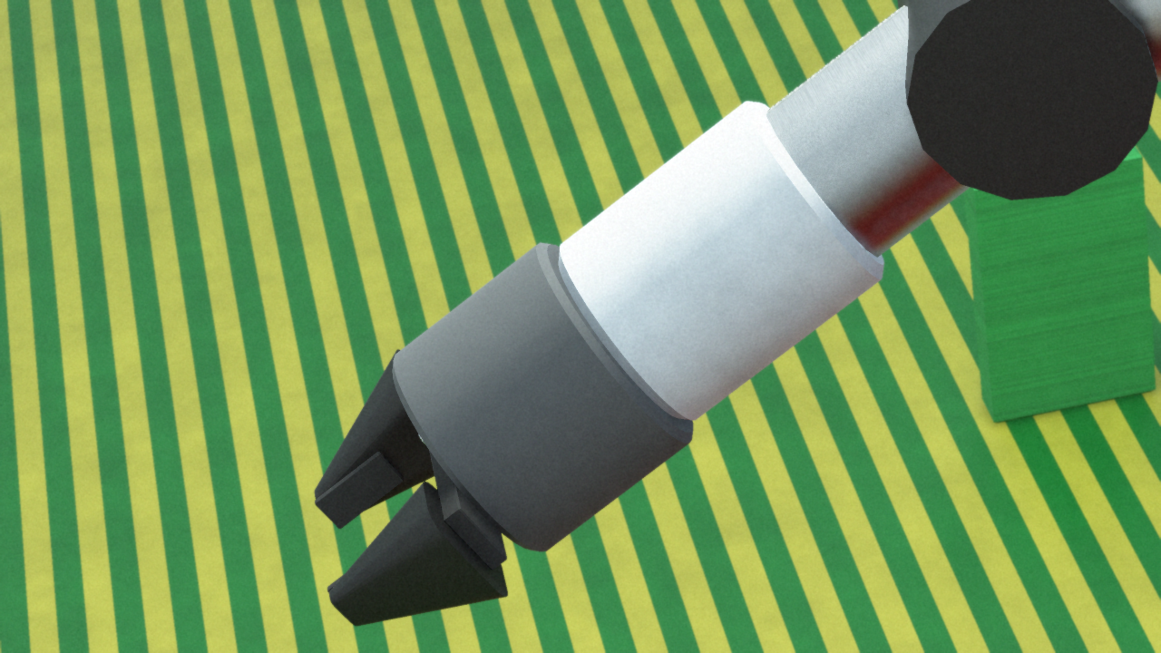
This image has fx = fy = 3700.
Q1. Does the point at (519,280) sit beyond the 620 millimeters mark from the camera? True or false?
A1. True

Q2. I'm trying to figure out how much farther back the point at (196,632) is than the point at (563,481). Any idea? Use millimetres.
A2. 1607 millimeters

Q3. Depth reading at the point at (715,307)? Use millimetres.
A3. 1013 millimeters

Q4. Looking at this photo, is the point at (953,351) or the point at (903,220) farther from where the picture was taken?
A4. The point at (953,351)

